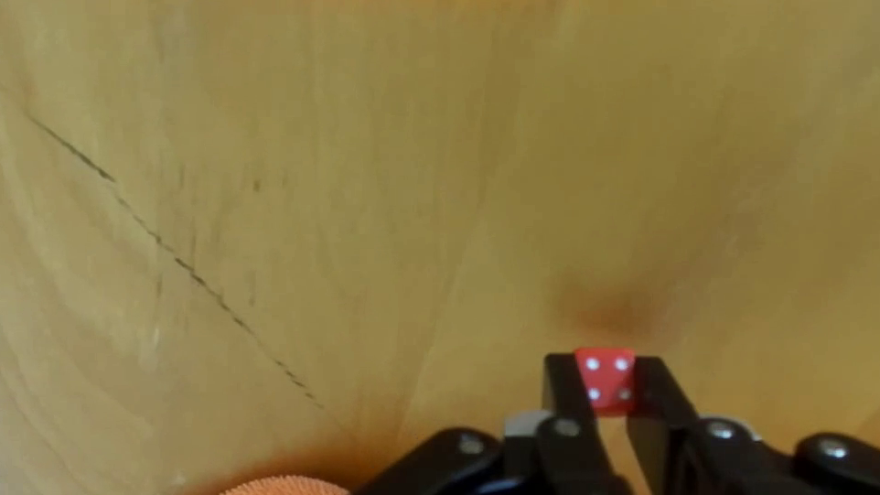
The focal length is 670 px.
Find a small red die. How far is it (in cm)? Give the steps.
Position in the image: (606, 376)
Opposite edges: (605, 349), (605, 416)
Size in pixels = 416 - 349 = 67 px
Real size: about 1.7 cm
Depth = focal length * real size / size in pixels = 670 * 1.7 / 67 = 17.0 cm
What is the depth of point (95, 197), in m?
0.176
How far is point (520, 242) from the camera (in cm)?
17.0
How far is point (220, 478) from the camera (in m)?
0.241
